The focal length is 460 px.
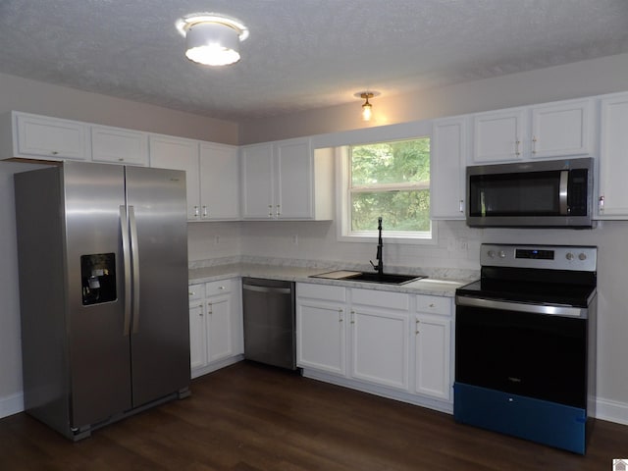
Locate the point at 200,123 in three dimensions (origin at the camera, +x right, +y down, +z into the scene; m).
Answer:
(-1.16, -1.15, 4.69)

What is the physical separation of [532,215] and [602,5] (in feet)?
4.00

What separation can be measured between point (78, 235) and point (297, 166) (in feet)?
6.53

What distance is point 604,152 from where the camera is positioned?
2.79 metres

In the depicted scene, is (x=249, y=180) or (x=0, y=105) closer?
(x=0, y=105)

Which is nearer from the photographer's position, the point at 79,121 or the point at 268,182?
the point at 79,121

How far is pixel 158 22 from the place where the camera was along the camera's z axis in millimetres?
2371

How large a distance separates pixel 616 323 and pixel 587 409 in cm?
71

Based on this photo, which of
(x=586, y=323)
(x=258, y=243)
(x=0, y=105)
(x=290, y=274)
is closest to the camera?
(x=586, y=323)

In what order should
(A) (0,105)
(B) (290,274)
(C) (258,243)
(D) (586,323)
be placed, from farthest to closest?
(C) (258,243) > (B) (290,274) > (A) (0,105) > (D) (586,323)

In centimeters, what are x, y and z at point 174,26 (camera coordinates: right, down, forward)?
(-74, -111, 243)

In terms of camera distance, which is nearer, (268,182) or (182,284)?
(182,284)

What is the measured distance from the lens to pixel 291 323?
3.95 meters

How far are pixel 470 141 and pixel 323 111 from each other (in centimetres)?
162

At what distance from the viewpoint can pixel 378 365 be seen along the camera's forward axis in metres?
3.50

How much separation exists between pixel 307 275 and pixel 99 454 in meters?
1.99

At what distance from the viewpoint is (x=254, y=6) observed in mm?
2205

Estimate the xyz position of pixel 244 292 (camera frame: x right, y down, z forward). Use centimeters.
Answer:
(-64, 53, 427)

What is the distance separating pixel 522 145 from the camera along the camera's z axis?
304 centimetres

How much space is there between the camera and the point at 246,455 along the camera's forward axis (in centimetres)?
274

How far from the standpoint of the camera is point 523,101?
334 centimetres

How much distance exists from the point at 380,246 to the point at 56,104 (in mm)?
2818

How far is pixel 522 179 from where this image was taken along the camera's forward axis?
298cm
